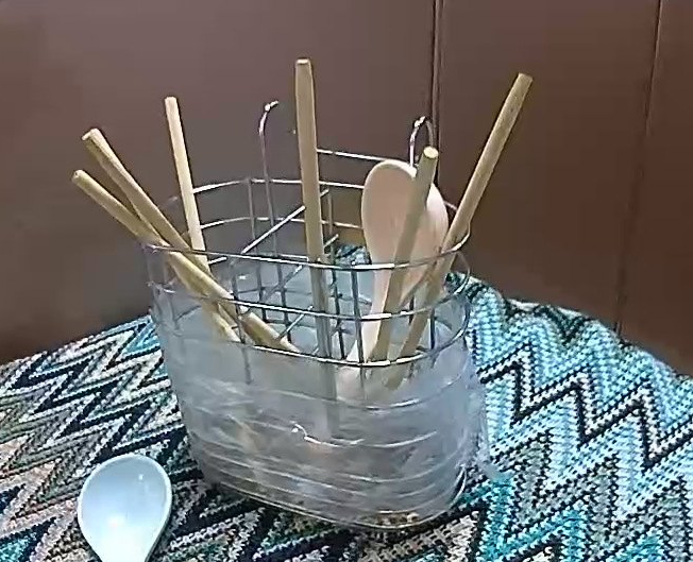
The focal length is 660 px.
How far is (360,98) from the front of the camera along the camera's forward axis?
0.527 m

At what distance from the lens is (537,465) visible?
0.311 meters

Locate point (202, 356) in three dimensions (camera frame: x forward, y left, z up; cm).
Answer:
(26.9, 6.0, -2.9)

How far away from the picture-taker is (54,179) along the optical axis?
0.435 metres

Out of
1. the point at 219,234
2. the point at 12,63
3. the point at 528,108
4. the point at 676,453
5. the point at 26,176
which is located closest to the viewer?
the point at 676,453

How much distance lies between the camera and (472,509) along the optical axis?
28.8cm

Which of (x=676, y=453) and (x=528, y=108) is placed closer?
(x=676, y=453)

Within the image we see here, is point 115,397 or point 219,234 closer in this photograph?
point 115,397

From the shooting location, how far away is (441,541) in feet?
0.889

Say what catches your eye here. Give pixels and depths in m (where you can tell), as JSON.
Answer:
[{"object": "bumpy zigzag cloth", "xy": [671, 460], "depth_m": 0.304}, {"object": "round wire basket", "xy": [320, 375]}]

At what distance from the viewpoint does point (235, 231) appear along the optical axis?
1.709 feet

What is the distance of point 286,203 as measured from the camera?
53.3cm

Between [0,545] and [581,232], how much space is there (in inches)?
25.32

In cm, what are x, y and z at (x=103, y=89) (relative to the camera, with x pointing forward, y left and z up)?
(42.9, 17.3, 13.9)

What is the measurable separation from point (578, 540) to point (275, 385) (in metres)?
0.151

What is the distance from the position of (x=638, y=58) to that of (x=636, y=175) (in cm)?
14.5

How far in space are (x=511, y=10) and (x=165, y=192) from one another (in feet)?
1.111

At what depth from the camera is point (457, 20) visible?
1.758 feet
